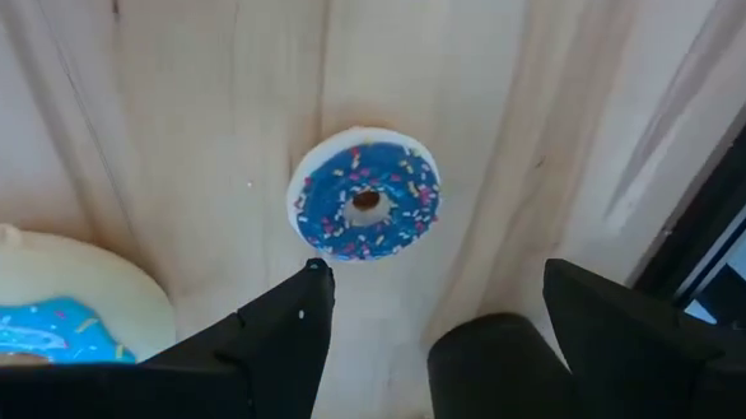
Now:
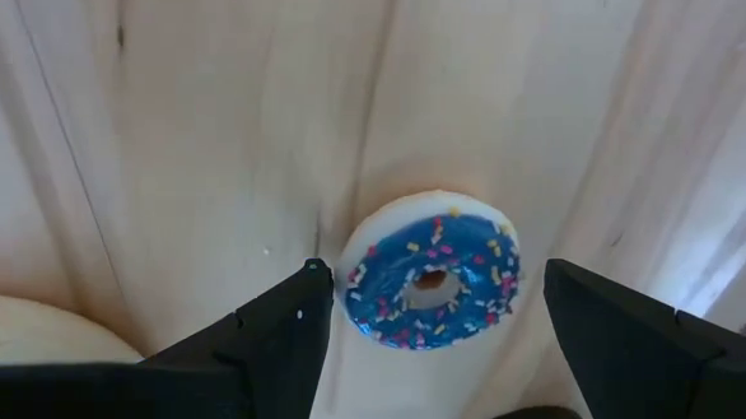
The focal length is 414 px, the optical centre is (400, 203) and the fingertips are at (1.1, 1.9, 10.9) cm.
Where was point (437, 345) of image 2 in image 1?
[382, 254]
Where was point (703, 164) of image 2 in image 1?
[604, 92]
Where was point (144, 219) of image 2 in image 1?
[145, 163]
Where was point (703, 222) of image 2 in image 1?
[612, 142]
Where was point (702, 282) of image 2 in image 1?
[618, 194]
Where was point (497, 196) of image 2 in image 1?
[430, 128]
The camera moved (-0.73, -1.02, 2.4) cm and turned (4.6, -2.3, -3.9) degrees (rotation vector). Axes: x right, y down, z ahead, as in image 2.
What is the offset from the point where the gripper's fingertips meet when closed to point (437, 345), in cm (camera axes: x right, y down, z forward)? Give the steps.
Same point in image 1: (382, 254)
Lens distortion: small
With the camera's turn undone = (382, 254) rotated by (-4.6, 2.3, 3.9) degrees = (394, 287)
Disparity in y = 287 - 345 = -58 px
Pixels from centre = 287 - 203 = 84 px
Depth = (focal length * move down - pixels from centre * move ahead) / disparity = (414 * (-1.02) - 84 * 2.4) / (-58) = (-422.28 - 201.6) / (-58) = -623.88 / (-58) = 10.8 cm
Right of the camera = (x - centre x) * depth / focal length = (437 - 400) * 10.8 / 414 = 1.0 cm
Down from the camera = (y - centre y) * depth / focal length = (345 - 203) * 10.8 / 414 = 3.7 cm
From the fingertips = (right, down, depth) - fingertips = (1.0, 3.7, 10.8) - (1.1, 1.9, 10.9) = (-0.1, 1.8, -0.1) cm
Would the fingertips close on that exact spot? maybe
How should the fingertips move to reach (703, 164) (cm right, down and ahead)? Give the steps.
Same point in image 1: (604, 92)
Lens distortion: small
With the camera's turn undone = (604, 92) rotated by (-4.6, 2.3, 3.9) degrees = (627, 140)
Disparity in x = 627 - 703 = -76 px
Pixels from centre = 627 - 400 = 227 px
Depth = (focal length * move right - pixels from centre * move ahead) / disparity = (414 * (-0.73) - 227 * 2.4) / (-76) = (-302.22 - 544.8) / (-76) = -847.02 / (-76) = 11.1 cm
Right of the camera = (x - centre x) * depth / focal length = (703 - 400) * 11.1 / 414 = 8.1 cm
Down from the camera = (y - centre y) * depth / focal length = (164 - 203) * 11.1 / 414 = -1.0 cm
From the fingertips = (right, down, depth) - fingertips = (8.1, -1.0, 11.1) - (1.1, 1.9, 10.9) = (7.0, -2.9, 0.2) cm
Would the fingertips close on that exact spot? no
